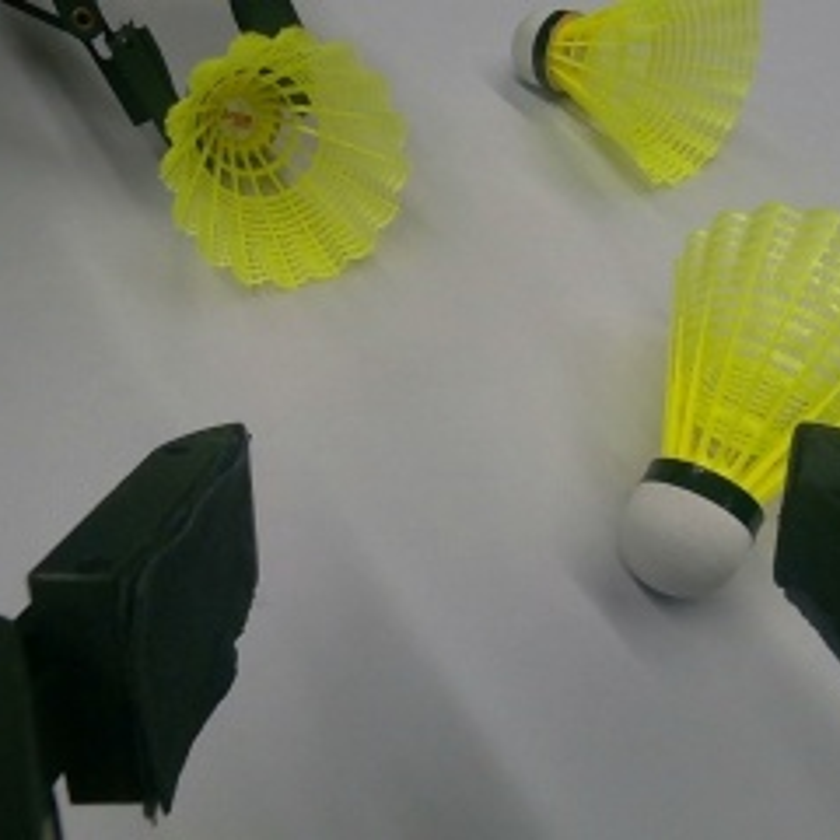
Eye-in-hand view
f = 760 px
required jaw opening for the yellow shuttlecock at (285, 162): 6.3 centimetres
